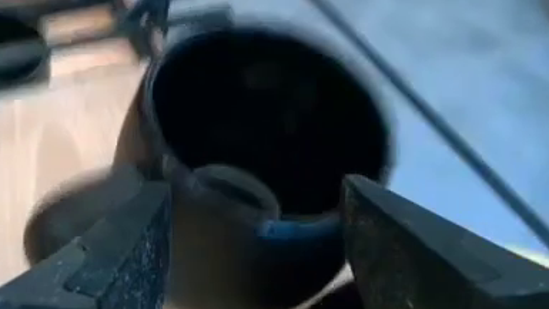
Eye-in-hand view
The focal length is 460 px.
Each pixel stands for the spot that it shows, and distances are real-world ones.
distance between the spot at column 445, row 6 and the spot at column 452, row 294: 2.3 m
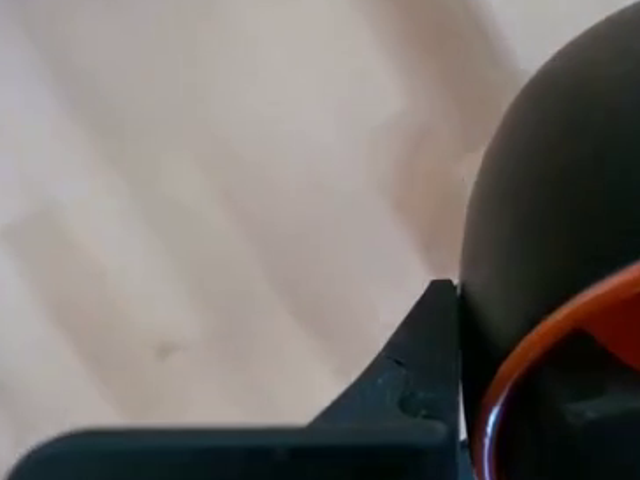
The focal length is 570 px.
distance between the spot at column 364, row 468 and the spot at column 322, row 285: 0.3 m
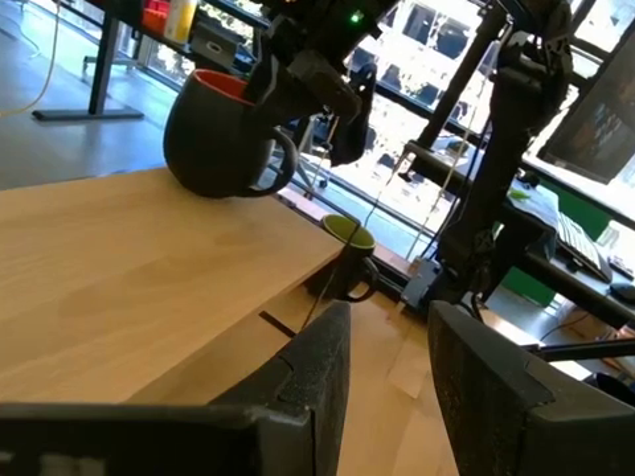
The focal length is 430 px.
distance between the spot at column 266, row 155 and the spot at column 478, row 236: 0.4 m
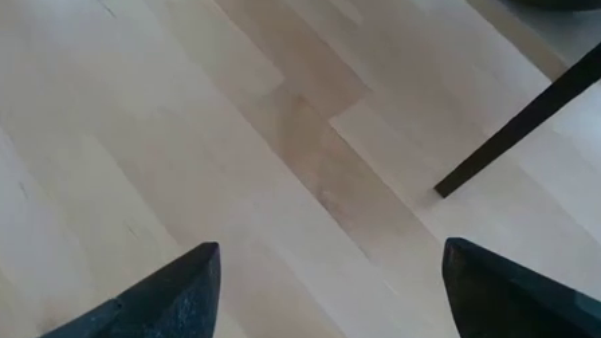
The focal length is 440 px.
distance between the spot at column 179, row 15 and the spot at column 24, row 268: 0.2 m
